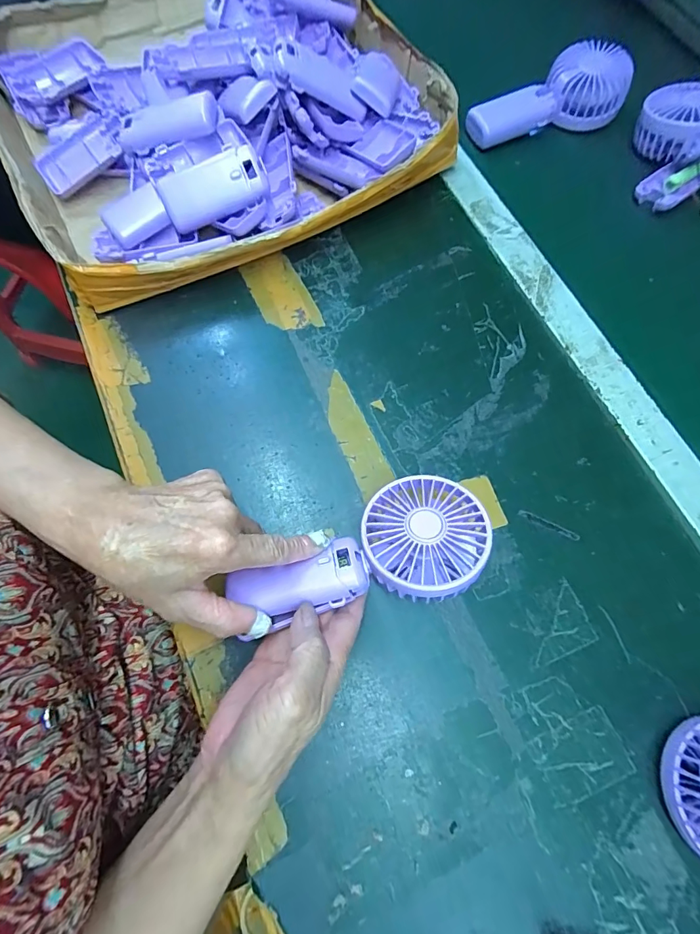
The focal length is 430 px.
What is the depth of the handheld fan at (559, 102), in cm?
46.4
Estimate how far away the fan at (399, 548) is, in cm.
28.7
